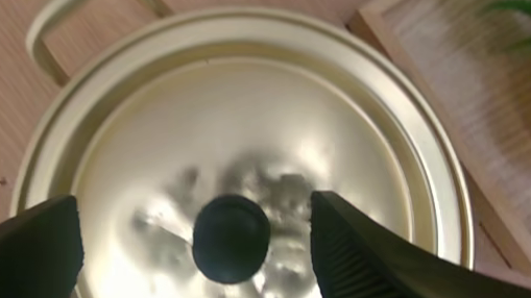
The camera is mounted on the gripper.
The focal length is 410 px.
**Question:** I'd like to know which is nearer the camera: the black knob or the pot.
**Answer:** The black knob

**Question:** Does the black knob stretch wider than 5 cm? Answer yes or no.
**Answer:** No

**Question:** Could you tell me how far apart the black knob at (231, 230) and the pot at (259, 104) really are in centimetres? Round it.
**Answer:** 5 cm

